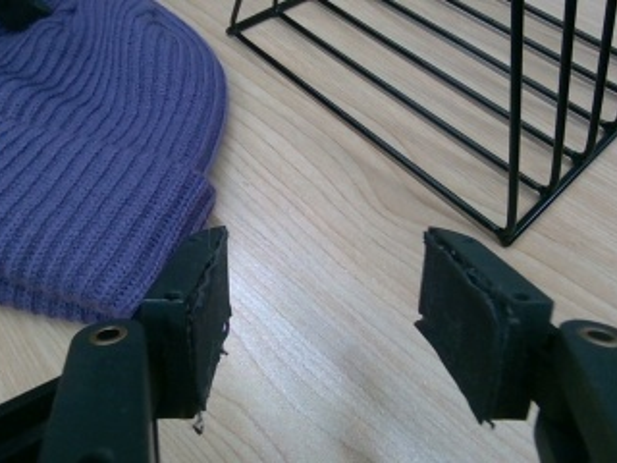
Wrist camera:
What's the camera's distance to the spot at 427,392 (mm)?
145

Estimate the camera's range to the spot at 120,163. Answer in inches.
6.1

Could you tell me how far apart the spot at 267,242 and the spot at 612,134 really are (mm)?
177

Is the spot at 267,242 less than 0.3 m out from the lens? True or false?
True

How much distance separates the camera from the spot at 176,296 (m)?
0.072

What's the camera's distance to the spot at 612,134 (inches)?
8.3

